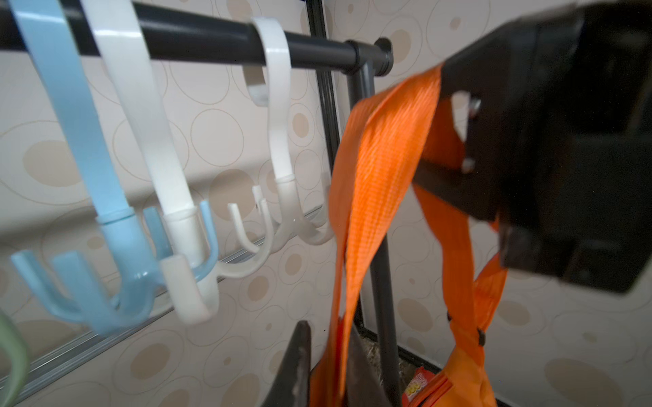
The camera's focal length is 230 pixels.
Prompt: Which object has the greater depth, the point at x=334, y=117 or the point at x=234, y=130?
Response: It's the point at x=334, y=117.

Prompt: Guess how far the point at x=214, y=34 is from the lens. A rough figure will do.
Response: The camera is 104 millimeters from the point at x=214, y=34.

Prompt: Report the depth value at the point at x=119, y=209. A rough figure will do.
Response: Looks like 88 millimeters.

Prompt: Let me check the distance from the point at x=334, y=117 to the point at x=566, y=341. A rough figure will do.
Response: They're about 697 millimeters apart.

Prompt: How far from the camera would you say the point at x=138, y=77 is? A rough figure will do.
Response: About 83 millimeters from the camera.

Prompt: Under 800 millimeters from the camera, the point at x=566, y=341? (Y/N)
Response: Y

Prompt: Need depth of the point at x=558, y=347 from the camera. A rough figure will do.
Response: 468 millimeters, roughly.

